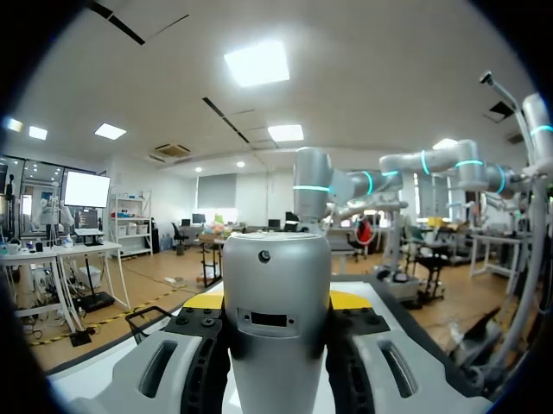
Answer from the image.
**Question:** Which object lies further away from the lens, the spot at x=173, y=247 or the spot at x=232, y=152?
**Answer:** the spot at x=173, y=247

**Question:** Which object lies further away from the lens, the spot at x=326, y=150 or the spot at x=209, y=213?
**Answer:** the spot at x=209, y=213

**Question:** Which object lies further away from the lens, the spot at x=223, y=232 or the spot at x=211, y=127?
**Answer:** the spot at x=211, y=127

